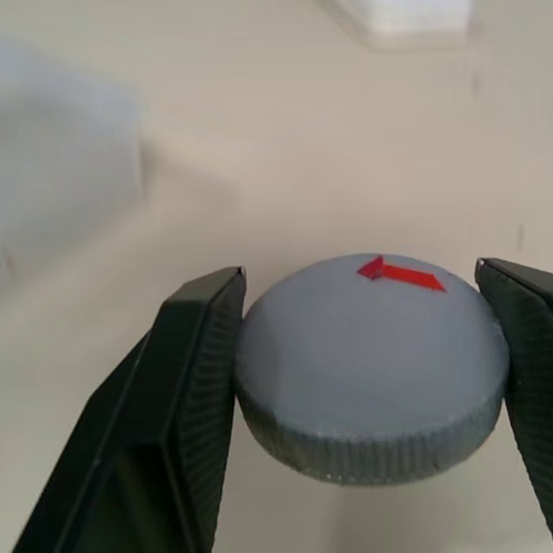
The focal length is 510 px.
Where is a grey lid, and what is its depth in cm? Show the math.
Location: (372, 379)
Endpoints: (236, 369), (507, 369)
Span in the image = 507 − 236 = 271 px
Real span ≈ 4.3 cm
Distance = focal length × real span / span in the image = 510 × 4.3 / 271 = 8.1 cm
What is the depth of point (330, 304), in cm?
8.9
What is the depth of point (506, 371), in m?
0.080
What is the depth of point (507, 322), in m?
0.085
